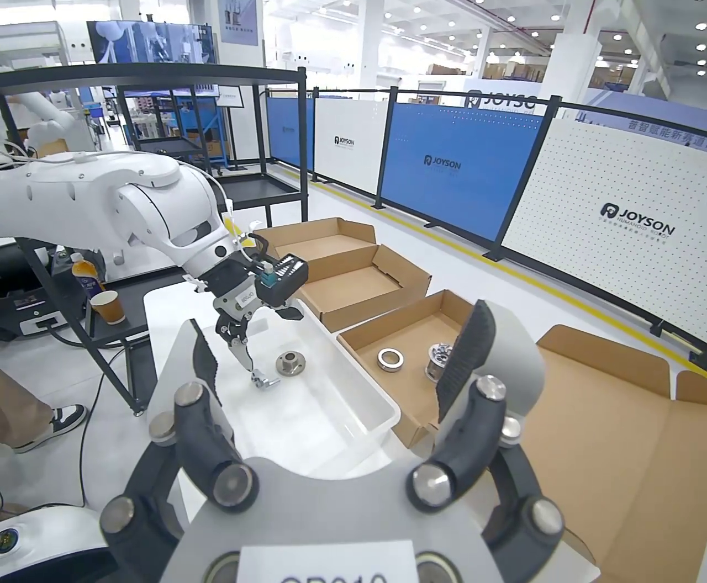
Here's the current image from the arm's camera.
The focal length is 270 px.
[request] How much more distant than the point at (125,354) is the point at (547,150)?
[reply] ~18.6 in
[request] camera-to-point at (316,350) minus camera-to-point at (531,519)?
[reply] ~17.6 in
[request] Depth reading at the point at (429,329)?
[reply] ~22.8 in
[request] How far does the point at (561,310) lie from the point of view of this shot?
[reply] ~57.8 in
